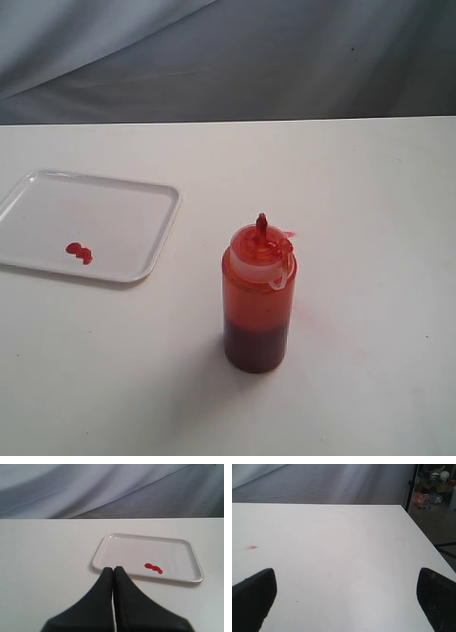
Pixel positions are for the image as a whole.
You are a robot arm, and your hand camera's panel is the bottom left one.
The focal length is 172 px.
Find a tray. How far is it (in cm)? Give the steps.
Location: (182, 551)
Edge pixels: (97, 548), (198, 563)
Size in the image = sqrt((198 - 97)^2 + (563 - 548)^2) = 102 px
Actual size ≈ 26.7 cm
Depth = focal length * actual size / size in the image = 172 * 26.7 / 102 = 45.0 cm
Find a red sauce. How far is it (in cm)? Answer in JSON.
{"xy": [153, 568], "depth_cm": 43.0}
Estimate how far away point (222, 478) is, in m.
1.12
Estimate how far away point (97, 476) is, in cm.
102.2
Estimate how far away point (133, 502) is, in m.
1.11
